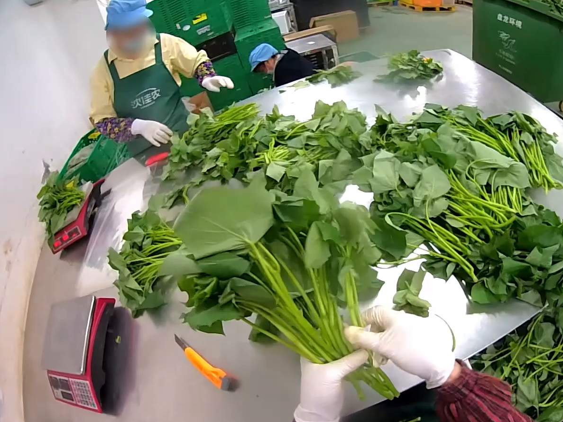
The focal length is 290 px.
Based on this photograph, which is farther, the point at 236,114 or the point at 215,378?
the point at 236,114

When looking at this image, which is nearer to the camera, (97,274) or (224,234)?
(224,234)

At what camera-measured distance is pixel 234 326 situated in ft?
1.894

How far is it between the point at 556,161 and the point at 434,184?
0.473 m

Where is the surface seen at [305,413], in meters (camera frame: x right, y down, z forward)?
(0.017, 0.244, 0.293)

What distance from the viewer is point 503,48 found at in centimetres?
175.6

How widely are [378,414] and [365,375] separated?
0.776ft

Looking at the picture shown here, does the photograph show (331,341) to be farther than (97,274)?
No

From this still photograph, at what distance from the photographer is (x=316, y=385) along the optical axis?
0.307m

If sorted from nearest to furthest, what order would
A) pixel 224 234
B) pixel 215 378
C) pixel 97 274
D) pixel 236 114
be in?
pixel 224 234
pixel 215 378
pixel 97 274
pixel 236 114

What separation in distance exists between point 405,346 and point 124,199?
1.225 metres

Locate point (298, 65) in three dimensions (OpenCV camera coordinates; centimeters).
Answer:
(6.8, -109.6, 199.9)

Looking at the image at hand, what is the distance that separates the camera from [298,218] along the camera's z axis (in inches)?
13.13

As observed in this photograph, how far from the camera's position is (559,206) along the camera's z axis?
20.09 inches

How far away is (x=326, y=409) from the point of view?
295 mm

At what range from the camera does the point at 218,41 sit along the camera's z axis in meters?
2.201

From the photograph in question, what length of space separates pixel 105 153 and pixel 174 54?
2.707 ft

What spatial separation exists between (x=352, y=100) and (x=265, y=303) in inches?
43.86

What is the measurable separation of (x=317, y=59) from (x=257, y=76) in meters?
0.906

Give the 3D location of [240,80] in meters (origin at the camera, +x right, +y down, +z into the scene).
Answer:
(-0.428, -1.200, 2.494)

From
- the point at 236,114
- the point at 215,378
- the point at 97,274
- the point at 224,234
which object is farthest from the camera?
the point at 236,114

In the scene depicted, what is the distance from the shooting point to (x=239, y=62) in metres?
2.369

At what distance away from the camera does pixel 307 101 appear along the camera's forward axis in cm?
114.8
